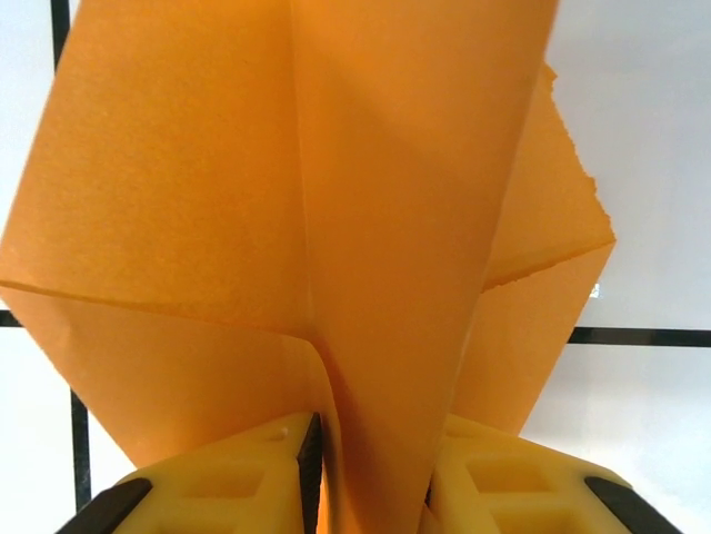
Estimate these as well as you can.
* **TCP correction for the orange paper @ (258, 217):** 2.4 cm to the left, then 4.0 cm up
* **estimated depth of the orange paper @ (258, 217):** 9.7 cm
